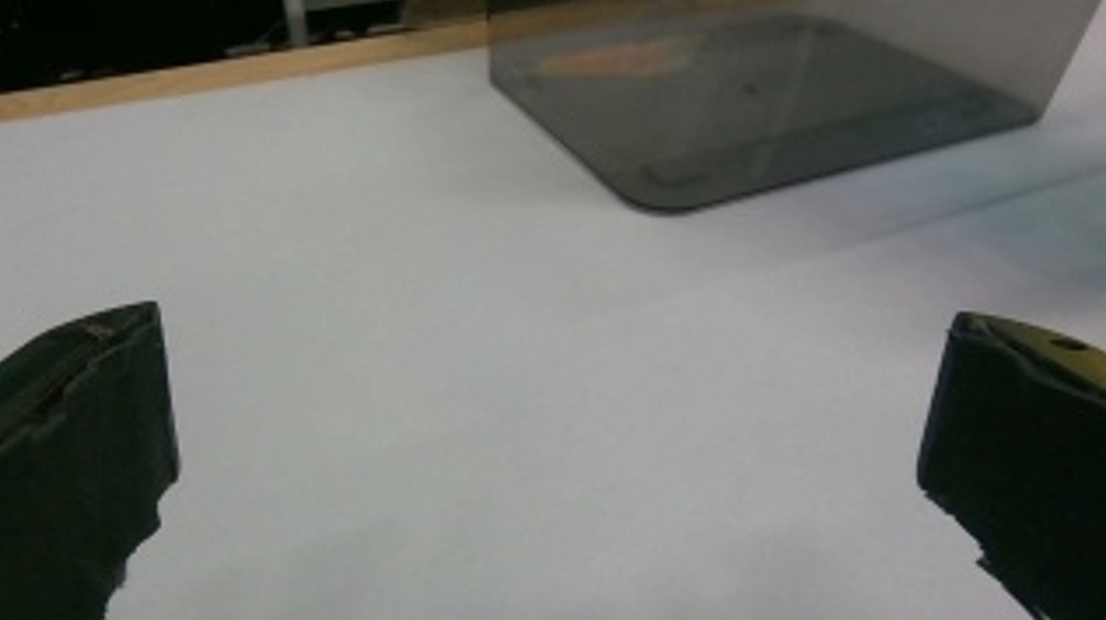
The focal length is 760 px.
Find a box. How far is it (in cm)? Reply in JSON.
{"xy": [757, 36], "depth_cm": 25.8}
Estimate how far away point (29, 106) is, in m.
0.429
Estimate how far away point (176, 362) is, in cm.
23.6
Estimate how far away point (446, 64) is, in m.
0.416
